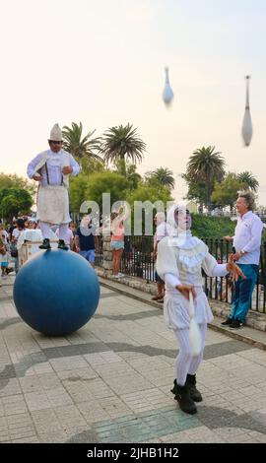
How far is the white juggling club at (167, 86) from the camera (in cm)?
385.4
